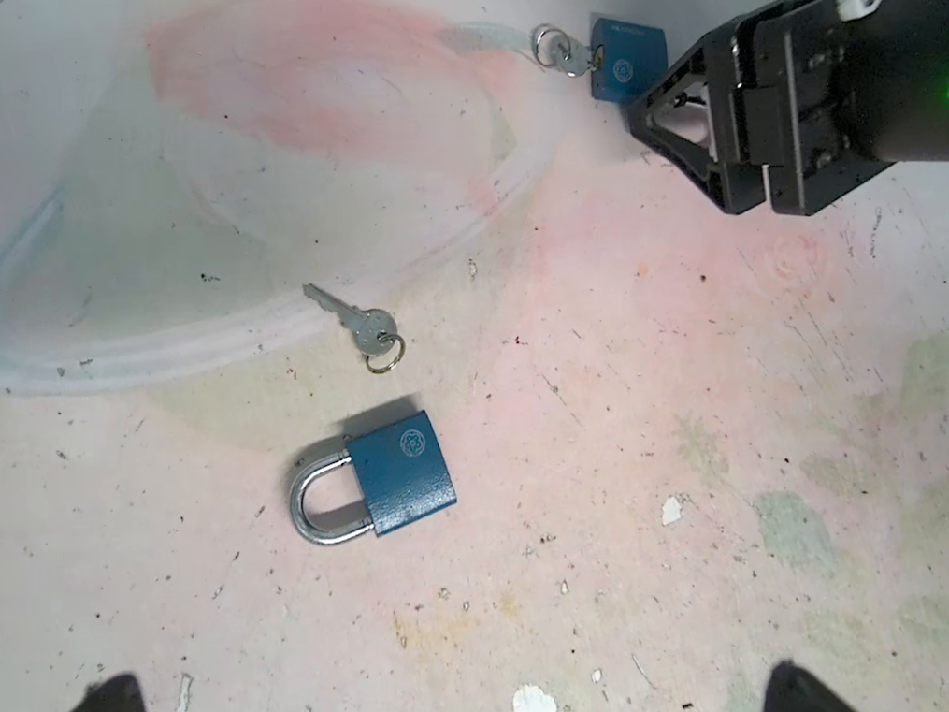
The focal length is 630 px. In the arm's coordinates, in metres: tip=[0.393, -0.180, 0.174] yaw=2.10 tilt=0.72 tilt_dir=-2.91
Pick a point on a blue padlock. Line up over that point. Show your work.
Blue padlock: pixel (397, 459)
Spot straight below the gripper: (342, 563)
Gap right in the picture ≈ 0.019 m
Gap up in the picture ≈ 0.037 m
Picture right, in the arm's axes = (cos(yaw), sin(yaw)) = (cos(2.10), sin(2.10)) = (-0.505, 0.863)
Picture up, in the arm's axes = (-sin(yaw), cos(yaw)) = (-0.863, -0.505)
Move = gap right × picture right + gap up × picture up = 0.019 × (-0.505, 0.863) + 0.037 × (-0.863, -0.505) = (-0.042, -0.002) m
Goal = tip + move = (0.393, -0.180) + (-0.042, -0.002) = (0.351, -0.182) m
Length of the move = √((-0.042)² + (-0.002)²) = 0.042 m
Already lined up (within 0.02 m)? 0.042 ≥ 0.02, so no
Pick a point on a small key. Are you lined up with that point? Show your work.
Small key: pixel (373, 326)
Spot straight below the gripper: (342, 563)
Gap right in the picture ≈ 0.010 m
Gap up in the picture ≈ 0.089 m
Picture right, in the arm's axes = (cos(yaw), sin(yaw)) = (cos(2.10), sin(2.10)) = (-0.505, 0.863)
Picture up, in the arm's axes = (-sin(yaw), cos(yaw)) = (-0.863, -0.505)
Move = gap right × picture right + gap up × picture up = 0.010 × (-0.505, 0.863) + 0.089 × (-0.863, -0.505) = (-0.082, -0.036) m
Goal = tip + move = (0.393, -0.180) + (-0.082, -0.036) = (0.311, -0.216) m
Length of the move = √((-0.082)² + (-0.036)²) = 0.090 m
Lined up (within 0.02 m)? 0.090 ≥ 0.02, so no
